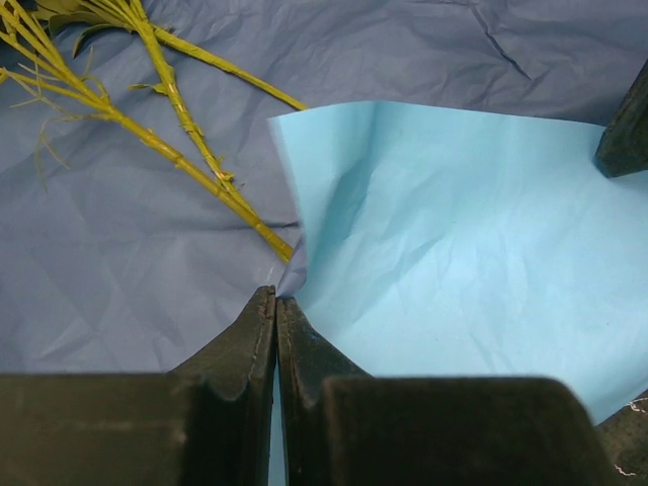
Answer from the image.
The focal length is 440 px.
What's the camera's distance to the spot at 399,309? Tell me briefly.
Its depth is about 6.5 inches.

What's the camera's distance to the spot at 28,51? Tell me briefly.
Its depth is about 10.8 inches.

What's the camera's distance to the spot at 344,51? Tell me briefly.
Its depth is about 10.5 inches.

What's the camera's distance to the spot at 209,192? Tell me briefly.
Its depth is about 10.3 inches.

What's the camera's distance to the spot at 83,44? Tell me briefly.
Its depth is about 11.1 inches.

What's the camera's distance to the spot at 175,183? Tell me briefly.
Its depth is about 10.4 inches.

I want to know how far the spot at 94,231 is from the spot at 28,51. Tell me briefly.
It comes to 5.2 inches.

